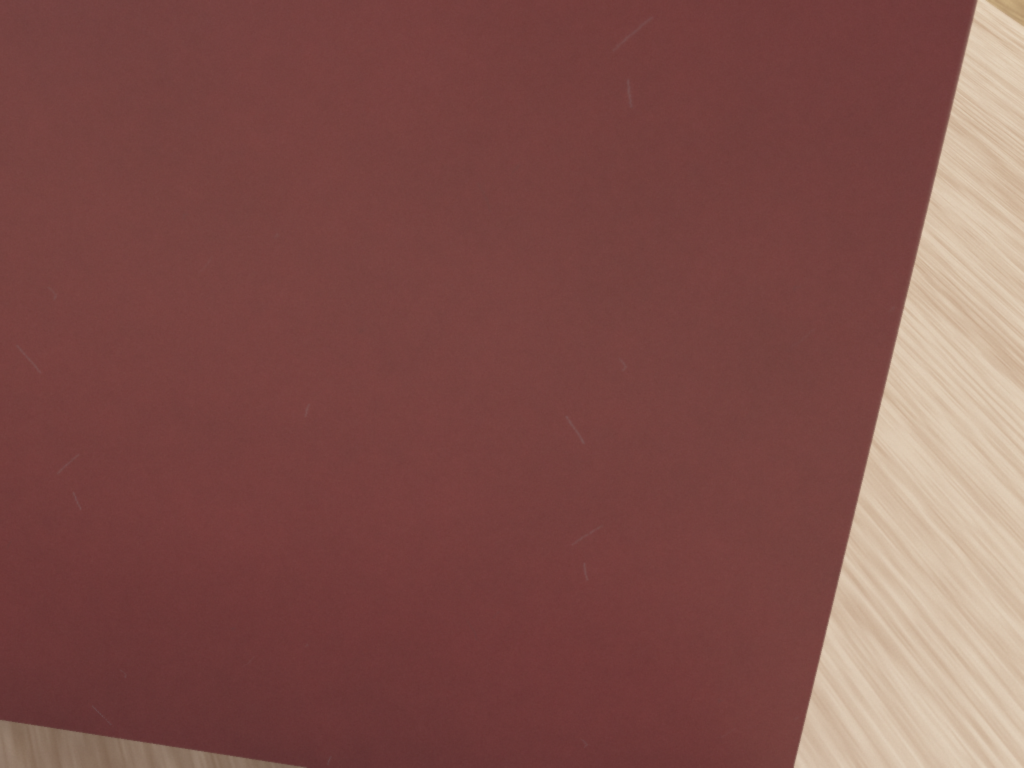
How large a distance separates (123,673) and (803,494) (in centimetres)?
10.6

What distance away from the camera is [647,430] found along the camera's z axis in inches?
7.18

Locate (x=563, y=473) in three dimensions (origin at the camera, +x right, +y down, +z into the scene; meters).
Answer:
(0.006, 0.011, 0.189)

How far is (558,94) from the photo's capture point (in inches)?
6.17

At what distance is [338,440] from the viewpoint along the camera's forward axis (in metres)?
0.191

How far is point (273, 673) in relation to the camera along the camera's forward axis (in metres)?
0.221

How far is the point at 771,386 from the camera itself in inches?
6.90

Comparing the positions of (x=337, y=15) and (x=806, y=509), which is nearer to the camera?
(x=337, y=15)

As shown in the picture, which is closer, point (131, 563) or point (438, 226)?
point (438, 226)

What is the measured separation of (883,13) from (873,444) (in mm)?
164

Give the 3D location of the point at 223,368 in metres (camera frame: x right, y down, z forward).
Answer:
(-0.035, -0.002, 0.187)

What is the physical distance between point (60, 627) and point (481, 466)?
0.074 meters

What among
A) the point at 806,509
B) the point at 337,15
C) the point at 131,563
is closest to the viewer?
the point at 337,15

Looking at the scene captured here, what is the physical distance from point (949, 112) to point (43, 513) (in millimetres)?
129

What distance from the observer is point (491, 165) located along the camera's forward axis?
0.163 m

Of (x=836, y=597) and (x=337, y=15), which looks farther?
(x=836, y=597)

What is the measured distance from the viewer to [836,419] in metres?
0.177

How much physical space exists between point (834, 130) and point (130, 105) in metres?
0.075

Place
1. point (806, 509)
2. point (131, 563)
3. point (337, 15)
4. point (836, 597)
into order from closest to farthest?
1. point (337, 15)
2. point (806, 509)
3. point (131, 563)
4. point (836, 597)

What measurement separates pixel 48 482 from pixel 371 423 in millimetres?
48

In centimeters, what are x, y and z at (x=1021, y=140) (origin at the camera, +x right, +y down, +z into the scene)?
(13.2, -6.3, 39.6)

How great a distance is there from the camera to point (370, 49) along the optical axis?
0.157 metres

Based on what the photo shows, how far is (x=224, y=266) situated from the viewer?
177mm
